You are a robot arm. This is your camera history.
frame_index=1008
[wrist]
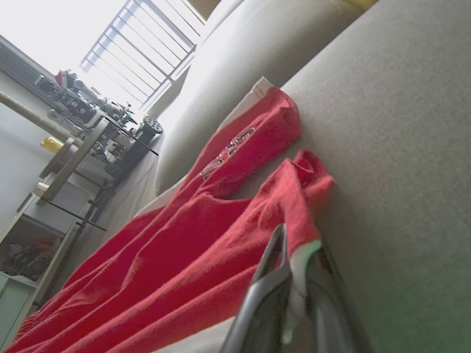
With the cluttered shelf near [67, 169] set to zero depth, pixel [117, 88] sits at 1.2 m.
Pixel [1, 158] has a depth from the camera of 2.7 m.
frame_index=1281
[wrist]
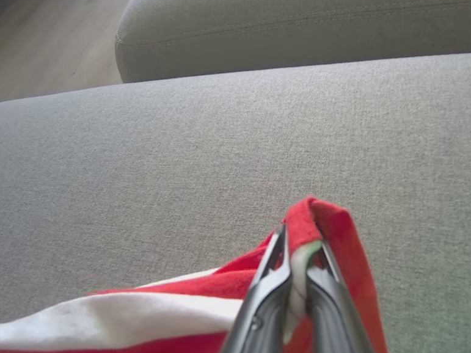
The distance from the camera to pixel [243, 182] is 0.2 m.
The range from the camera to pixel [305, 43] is 0.3 m.
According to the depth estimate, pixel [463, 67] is 0.2 m from the camera.
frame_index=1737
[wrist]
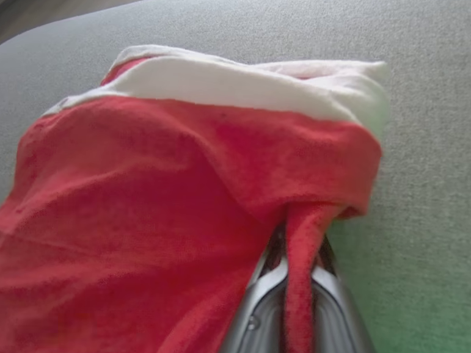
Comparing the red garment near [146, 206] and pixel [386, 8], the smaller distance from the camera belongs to the red garment near [146, 206].
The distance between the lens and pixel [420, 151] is 0.1 m.
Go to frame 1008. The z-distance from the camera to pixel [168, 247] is 0.2 m.
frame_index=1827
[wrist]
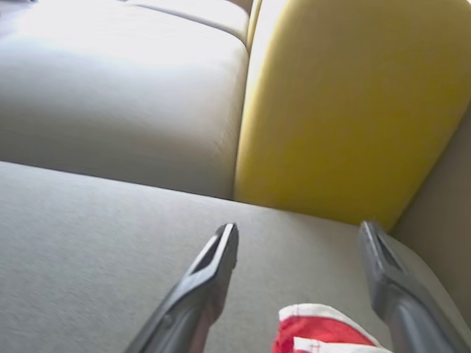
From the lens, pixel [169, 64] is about 0.8 m away.
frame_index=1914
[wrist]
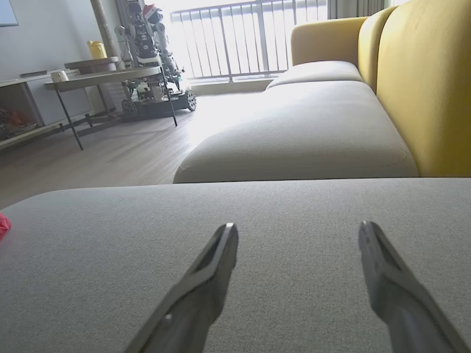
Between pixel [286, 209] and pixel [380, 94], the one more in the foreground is pixel [286, 209].
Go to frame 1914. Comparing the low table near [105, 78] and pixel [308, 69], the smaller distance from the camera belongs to pixel [308, 69].
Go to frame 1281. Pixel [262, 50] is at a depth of 0.4 m.
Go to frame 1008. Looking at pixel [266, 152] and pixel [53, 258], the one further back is pixel [53, 258].
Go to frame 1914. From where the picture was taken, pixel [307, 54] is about 2.3 m away.
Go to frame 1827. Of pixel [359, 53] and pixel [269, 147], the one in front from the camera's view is pixel [359, 53].
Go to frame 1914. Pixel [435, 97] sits 0.5 m from the camera.
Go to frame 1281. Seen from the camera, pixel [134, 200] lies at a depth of 0.2 m.
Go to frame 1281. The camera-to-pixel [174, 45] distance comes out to 0.4 m.
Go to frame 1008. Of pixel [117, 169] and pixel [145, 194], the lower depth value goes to pixel [145, 194].
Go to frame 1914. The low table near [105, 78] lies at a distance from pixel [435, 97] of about 2.1 m.
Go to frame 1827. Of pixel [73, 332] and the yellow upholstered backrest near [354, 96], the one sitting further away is the yellow upholstered backrest near [354, 96].
